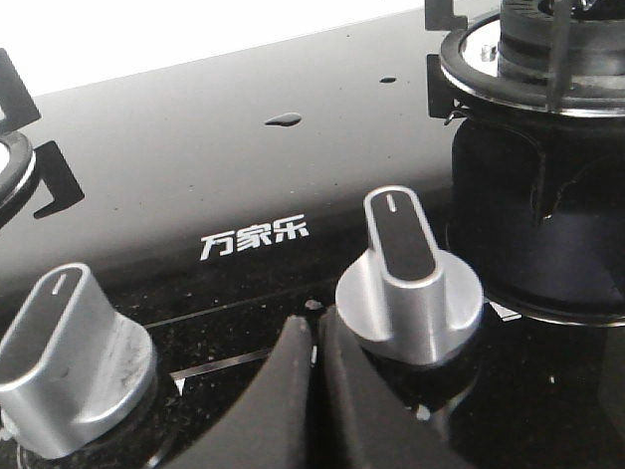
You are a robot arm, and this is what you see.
Query: Depth comparison between pixel (x=144, y=26) and pixel (x=485, y=113): which is farther?
Result: Pixel (x=144, y=26).
Query: please estimate depth for pixel (x=116, y=298)
Result: 194 mm.
Query: Could you check which is nearer to the camera, pixel (x=607, y=414) or pixel (x=483, y=281)?
Result: Pixel (x=607, y=414).
Query: I want to know how far pixel (x=379, y=278) is from the camera.
Result: 126 mm.
Query: Measure the straight-line distance from pixel (x=485, y=423) to pixel (x=116, y=298).
Result: 138 mm.
Query: Estimate the distance between the camera and pixel (x=485, y=423).
Result: 131 mm.
